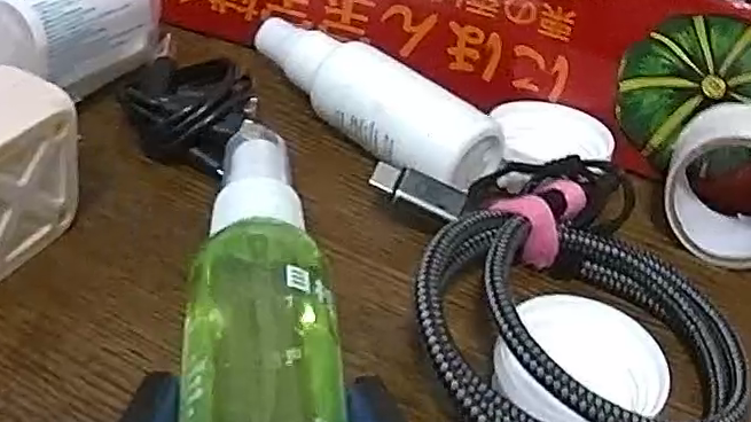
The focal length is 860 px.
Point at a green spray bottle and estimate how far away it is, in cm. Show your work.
Position in the image: (264, 375)
Edge pixels: (179, 375), (343, 375)
Span in pixels = 343 - 179 = 164 px
Real span ≈ 2.6 cm
Distance from the camera = focal length * real span / span in pixels = 860 * 2.6 / 164 = 13.6 cm
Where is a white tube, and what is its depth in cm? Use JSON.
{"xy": [732, 188], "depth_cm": 24.8}
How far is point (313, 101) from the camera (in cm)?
26.9
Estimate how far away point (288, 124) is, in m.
0.277
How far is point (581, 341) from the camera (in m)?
0.181
